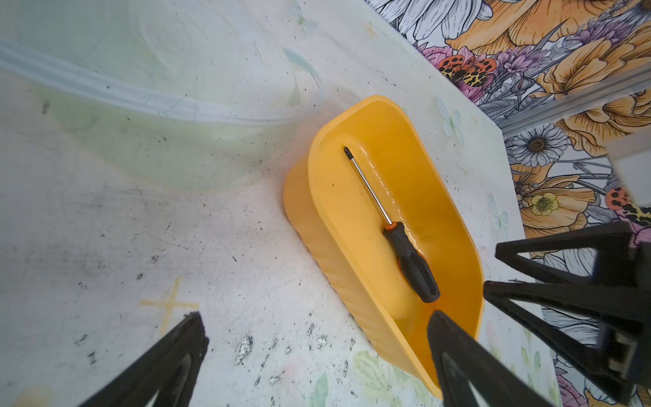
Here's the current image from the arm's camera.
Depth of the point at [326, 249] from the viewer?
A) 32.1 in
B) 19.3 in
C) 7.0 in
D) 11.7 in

C

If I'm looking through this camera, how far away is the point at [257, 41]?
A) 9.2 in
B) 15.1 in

A

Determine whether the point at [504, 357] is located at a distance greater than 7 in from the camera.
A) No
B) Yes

B

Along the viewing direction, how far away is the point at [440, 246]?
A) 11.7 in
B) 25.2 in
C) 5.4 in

A

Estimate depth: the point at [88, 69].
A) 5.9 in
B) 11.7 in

A

